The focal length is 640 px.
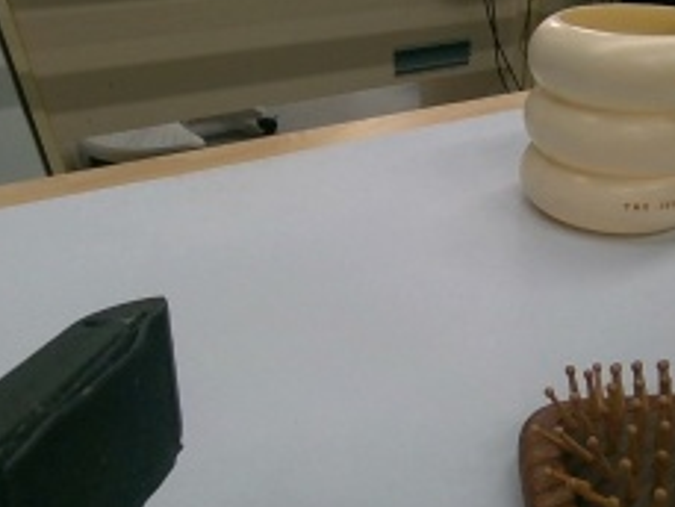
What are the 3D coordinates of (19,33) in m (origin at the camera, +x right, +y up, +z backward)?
(-0.601, 0.417, -1.305)

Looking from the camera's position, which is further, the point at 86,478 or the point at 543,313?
the point at 543,313

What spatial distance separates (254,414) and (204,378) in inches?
1.22

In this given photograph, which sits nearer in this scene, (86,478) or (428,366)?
(86,478)

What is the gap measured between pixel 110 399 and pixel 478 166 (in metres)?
0.36

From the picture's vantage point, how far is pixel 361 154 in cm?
44.4

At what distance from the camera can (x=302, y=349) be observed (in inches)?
10.40

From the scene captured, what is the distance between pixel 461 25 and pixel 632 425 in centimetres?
155.8

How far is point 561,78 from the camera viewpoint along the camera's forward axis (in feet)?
0.97

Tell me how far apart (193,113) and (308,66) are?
0.933ft

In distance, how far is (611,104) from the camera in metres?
0.28

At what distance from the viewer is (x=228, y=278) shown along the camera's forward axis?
1.042ft

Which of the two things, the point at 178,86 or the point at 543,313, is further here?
the point at 178,86

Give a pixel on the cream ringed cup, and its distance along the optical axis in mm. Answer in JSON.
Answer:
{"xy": [632, 113], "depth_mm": 286}

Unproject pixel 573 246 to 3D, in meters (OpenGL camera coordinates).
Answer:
(0.121, 0.004, -0.317)

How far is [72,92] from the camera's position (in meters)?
1.39

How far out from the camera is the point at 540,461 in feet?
0.59

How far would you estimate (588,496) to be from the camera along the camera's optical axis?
0.555ft
